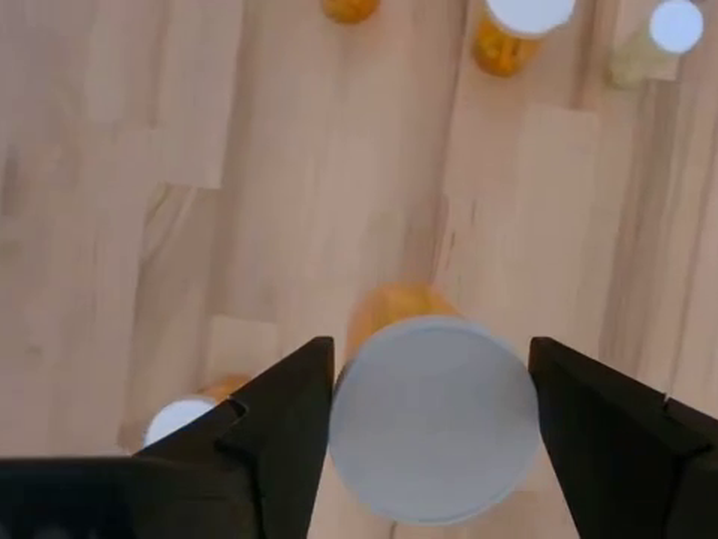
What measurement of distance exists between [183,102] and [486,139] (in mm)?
193

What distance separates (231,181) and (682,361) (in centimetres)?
30.7

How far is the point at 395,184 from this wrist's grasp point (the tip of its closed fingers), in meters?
0.21

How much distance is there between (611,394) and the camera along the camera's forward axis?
73mm

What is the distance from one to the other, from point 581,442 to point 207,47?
12.49 inches

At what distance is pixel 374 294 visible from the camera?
0.30 metres

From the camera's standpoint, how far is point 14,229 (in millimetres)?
324

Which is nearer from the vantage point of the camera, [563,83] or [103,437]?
[563,83]

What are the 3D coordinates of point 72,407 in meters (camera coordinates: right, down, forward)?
(-0.184, 0.089, 0.322)

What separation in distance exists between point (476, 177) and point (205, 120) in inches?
6.86

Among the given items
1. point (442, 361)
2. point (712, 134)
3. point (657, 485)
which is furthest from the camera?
point (712, 134)

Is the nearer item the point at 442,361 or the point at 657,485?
the point at 657,485

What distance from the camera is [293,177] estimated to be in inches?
12.15

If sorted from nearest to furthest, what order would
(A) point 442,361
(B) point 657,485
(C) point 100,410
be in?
(B) point 657,485 < (A) point 442,361 < (C) point 100,410

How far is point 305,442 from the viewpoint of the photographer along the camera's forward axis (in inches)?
3.19

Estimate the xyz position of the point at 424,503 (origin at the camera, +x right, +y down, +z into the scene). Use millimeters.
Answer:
(14, 49, 101)

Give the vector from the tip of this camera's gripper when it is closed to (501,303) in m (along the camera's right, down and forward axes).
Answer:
(0.072, 0.002, 0.191)

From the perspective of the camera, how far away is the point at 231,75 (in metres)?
0.31

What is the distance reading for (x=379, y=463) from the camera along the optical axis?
0.10 metres

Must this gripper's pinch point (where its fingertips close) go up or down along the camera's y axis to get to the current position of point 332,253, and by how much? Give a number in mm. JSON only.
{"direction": "up", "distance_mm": 29}

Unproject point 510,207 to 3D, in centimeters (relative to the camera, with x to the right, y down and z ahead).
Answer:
(9.5, -3.9, 29.7)

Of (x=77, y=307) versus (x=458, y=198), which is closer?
(x=458, y=198)

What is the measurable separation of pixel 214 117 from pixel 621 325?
0.29m

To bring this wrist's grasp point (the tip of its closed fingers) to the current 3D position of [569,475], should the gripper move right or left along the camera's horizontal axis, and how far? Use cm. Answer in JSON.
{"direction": "right", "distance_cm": 2.0}

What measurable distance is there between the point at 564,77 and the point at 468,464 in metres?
0.27

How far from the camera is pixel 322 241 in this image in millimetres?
308

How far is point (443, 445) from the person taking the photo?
98mm
